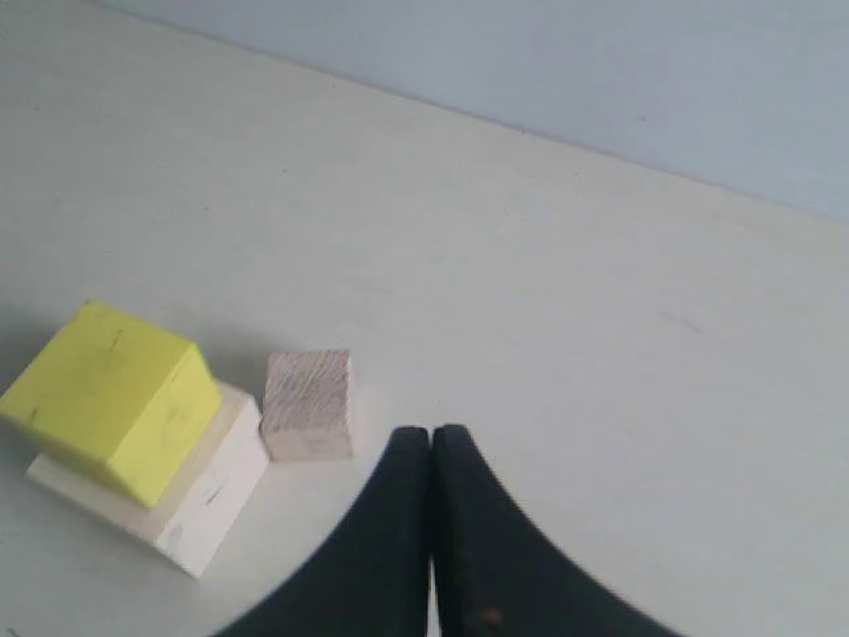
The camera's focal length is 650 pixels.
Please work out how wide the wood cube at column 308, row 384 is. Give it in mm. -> 50 millimeters
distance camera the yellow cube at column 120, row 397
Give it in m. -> 0.285 meters
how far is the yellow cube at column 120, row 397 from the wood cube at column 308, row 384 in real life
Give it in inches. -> 4.9 inches
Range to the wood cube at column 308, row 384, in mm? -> 391 millimeters
